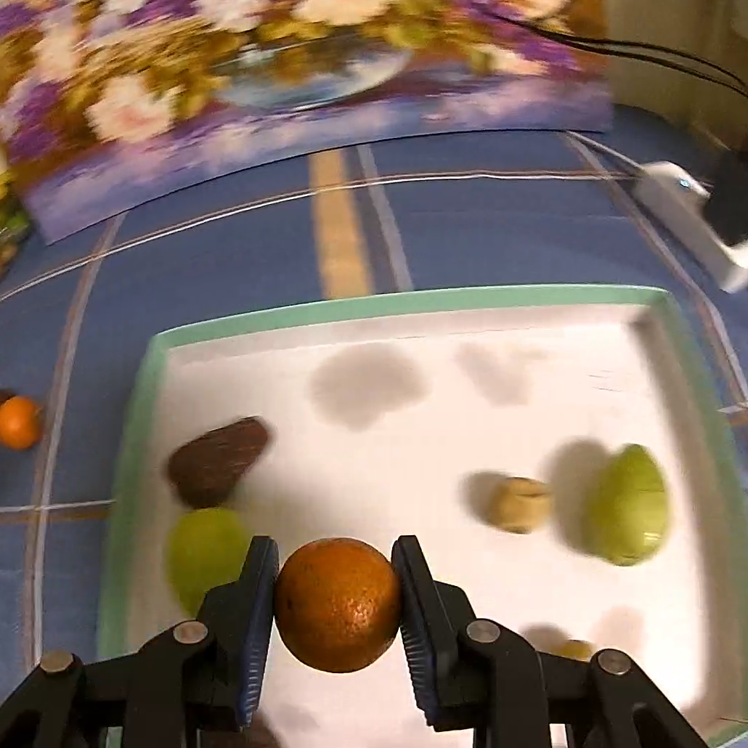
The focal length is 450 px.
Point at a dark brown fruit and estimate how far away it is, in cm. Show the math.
Pixel: (205, 471)
Endpoints: (177, 490), (270, 433)
Span in the image = sqrt((270 - 177)**2 + (490 - 433)**2) = 109 px
Real span ~ 5.2 cm
Depth = focal length * real span / span in the image = 450 * 5.2 / 109 = 21.5 cm
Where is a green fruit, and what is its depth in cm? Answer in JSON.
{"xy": [628, 517], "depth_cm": 14.2}
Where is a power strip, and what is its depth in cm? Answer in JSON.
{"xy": [668, 192], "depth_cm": 22.4}
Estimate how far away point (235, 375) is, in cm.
24.5
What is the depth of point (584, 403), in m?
0.200
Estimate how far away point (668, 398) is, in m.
0.189
